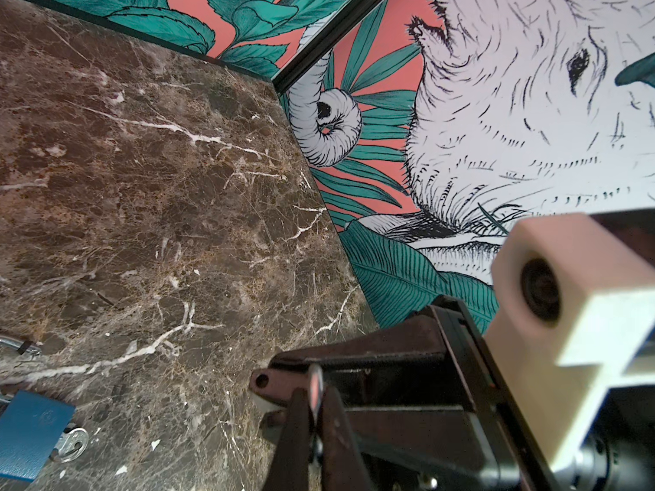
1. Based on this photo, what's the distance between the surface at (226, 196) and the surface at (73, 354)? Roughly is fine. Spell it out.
ten inches
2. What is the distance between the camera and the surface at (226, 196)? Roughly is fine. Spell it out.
seventeen inches
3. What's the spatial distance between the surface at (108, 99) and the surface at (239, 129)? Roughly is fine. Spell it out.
eight inches
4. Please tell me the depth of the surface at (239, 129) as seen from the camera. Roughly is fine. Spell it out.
twenty inches
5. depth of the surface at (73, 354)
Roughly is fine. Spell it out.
nine inches
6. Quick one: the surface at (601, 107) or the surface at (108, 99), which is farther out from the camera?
the surface at (601, 107)
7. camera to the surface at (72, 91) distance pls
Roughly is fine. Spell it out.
twelve inches
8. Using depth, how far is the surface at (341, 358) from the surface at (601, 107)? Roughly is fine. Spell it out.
twenty-three inches
